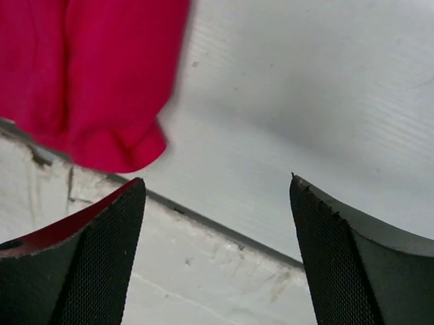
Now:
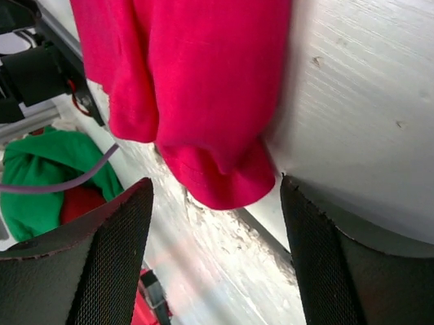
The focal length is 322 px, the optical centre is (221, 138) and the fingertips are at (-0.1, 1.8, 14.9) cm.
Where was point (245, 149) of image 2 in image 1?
[149, 125]
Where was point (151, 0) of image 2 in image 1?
[82, 24]
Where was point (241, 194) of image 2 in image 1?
[139, 160]
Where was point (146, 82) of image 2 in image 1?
[64, 86]
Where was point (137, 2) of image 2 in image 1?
[68, 26]
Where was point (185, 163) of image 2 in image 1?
[96, 145]
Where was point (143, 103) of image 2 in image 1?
[59, 102]
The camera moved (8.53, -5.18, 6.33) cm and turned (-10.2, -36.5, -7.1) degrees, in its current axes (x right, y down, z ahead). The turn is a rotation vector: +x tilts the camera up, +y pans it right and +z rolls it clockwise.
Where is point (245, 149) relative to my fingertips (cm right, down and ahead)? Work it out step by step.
Match in image 1: (149, 125)
Lens distortion: small
Without the rotation = (149, 125) rotated by (10.2, 36.5, 7.1) degrees = (371, 66)
Parallax in x = 371 − 245 = 126 px
Pixels from centre = 371 − 221 = 150 px
Depth = (focal length × move right − pixels from centre × move ahead) / parallax = (322 × 8.53 − 150 × 6.33) / 126 = (2746.66 − 949.5) / 126 = 1797.16 / 126 = 14.3 cm
Right of the camera = (x − centre x) × depth / focal length = (245 − 221) × 14.3 / 322 = 1.1 cm
Down from the camera = (y − centre y) × depth / focal length = (149 − 138) × 14.3 / 322 = 0.5 cm
From the fingertips = (right, down, depth) − fingertips = (1.1, 0.5, 14.3) − (-0.1, 1.8, 14.9) = (1.2, -1.3, -0.6) cm
Would closing now pinch that exact spot? maybe
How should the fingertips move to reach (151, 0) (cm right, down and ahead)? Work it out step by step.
Match in image 1: (82, 24)
Lens distortion: small
Without the rotation = (82, 24) rotated by (10.2, 36.5, 7.1) degrees = (313, -44)
Parallax in x = 313 − 151 = 162 px
Pixels from centre = 313 − 221 = 92 px
Depth = (focal length × move right − pixels from centre × move ahead) / parallax = (322 × 8.53 − 92 × 6.33) / 162 = (2746.66 − 582.36) / 162 = 2164.3 / 162 = 13.4 cm
Right of the camera = (x − centre x) × depth / focal length = (151 − 221) × 13.4 / 322 = -2.9 cm
Down from the camera = (y − centre y) × depth / focal length = (0 − 138) × 13.4 / 322 = -5.7 cm
From the fingertips = (right, down, depth) − fingertips = (-2.9, -5.7, 13.4) − (-0.1, 1.8, 14.9) = (-2.8, -7.5, -1.5) cm
Would closing now pinch that exact spot? no
